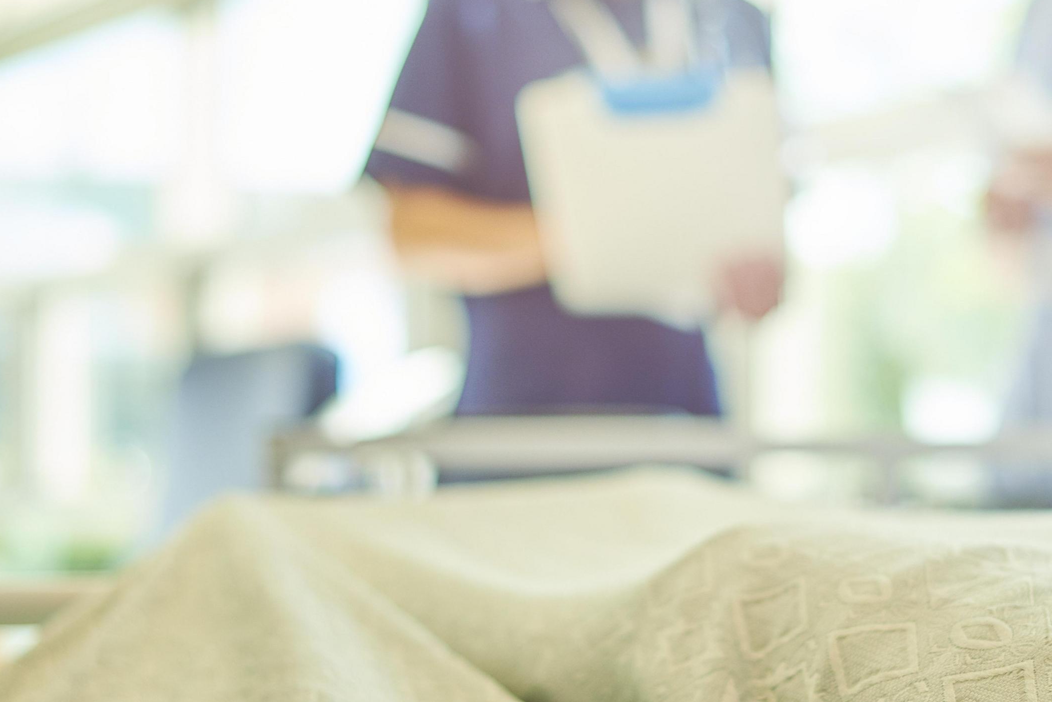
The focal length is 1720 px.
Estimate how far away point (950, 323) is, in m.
2.431
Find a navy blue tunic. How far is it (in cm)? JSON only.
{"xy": [489, 167], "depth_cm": 177.8}
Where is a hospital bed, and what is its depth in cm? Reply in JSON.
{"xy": [880, 454], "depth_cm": 153.0}
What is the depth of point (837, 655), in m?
0.926
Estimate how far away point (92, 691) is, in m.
1.071
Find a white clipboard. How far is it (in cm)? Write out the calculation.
Location: (652, 186)
Edge pixels: (539, 222), (779, 145)
Size in pixels = √((779 - 539)² + (222 - 145)²) = 252 px
Actual size ≈ 22.7 cm
Depth = focal length × actual size / size in pixels = 1720 × 22.7 / 252 = 154.9 cm
